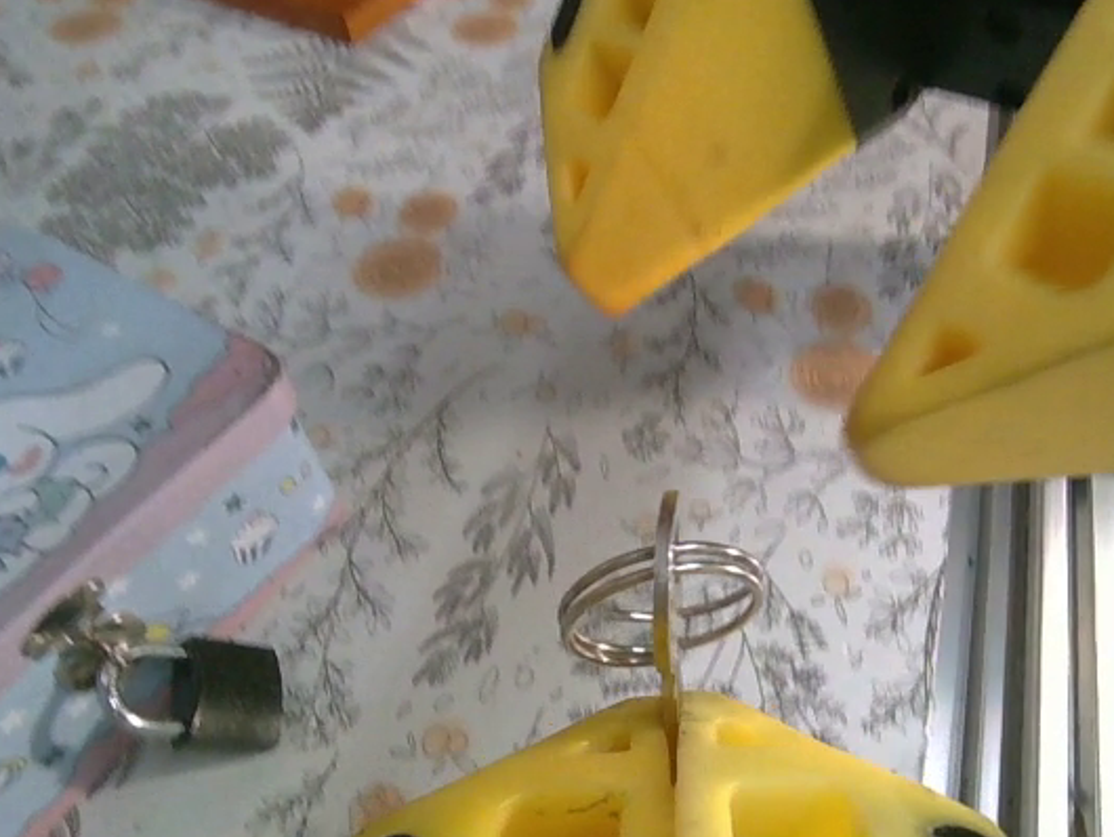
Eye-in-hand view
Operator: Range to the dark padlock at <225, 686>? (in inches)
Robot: Depth: 9 in.
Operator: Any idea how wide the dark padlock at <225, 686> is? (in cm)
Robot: roughly 3 cm
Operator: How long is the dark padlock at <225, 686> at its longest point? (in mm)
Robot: 49 mm, roughly.
